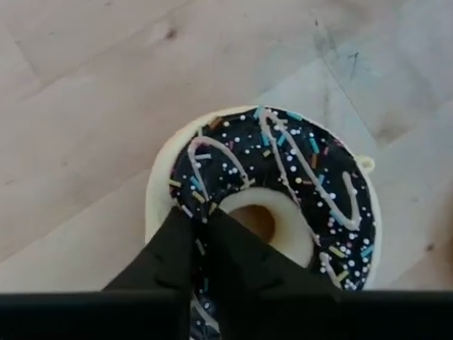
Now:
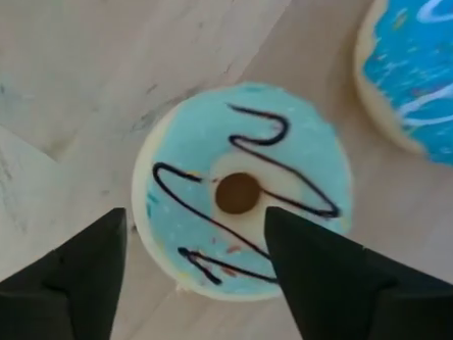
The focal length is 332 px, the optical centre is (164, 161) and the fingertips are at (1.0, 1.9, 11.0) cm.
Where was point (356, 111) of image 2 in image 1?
out of view
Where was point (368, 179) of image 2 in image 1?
out of view
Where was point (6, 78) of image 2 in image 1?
[364, 46]
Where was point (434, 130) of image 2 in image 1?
out of view
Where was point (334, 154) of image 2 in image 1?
out of view
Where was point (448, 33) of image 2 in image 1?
out of view
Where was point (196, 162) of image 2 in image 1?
out of view
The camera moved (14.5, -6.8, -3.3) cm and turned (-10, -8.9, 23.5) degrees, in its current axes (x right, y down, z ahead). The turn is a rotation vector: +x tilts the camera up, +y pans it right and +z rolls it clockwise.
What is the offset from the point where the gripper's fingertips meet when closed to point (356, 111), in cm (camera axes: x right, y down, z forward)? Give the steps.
Match in image 1: out of view, so can't triangulate
Estimated depth ≈ 14.0 cm
Right of the camera = (x - centre x) * depth / focal length = (356 - 164) * 14.0 / 332 = 8.1 cm
Down from the camera = (y - centre y) * depth / focal length = (111 - 161) * 14.0 / 332 = -2.1 cm
Offset = (right, down, depth) - fingertips = (8.1, -2.1, 14.0) - (1.0, 1.9, 11.0) = (7.1, -4.0, 3.0) cm
Would closing now pinch that exact spot? no
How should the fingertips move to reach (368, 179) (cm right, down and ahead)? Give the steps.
Match in image 1: out of view, so can't triangulate
Estimated depth ≈ 14.3 cm
Right of the camera = (x - centre x) * depth / focal length = (368 - 164) * 14.3 / 332 = 8.8 cm
Down from the camera = (y - centre y) * depth / focal length = (179 - 161) * 14.3 / 332 = 0.8 cm
Offset = (right, down, depth) - fingertips = (8.8, 0.8, 14.3) - (1.0, 1.9, 11.0) = (7.8, -1.1, 3.3) cm
Would closing now pinch that exact spot? no
